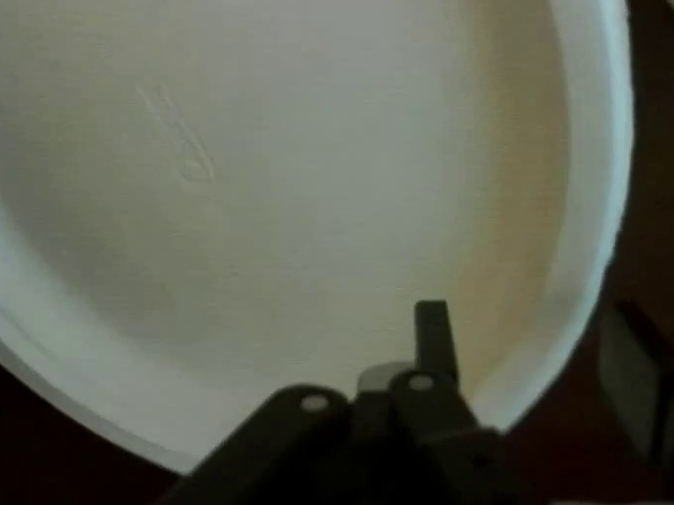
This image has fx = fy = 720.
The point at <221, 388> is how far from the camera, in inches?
10.8 in

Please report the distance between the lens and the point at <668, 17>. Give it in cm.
20.5 cm

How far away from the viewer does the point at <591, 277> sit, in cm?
18.3 cm

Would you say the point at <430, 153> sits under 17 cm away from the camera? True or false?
false

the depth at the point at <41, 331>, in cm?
27.8 cm

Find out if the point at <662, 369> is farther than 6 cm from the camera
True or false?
true

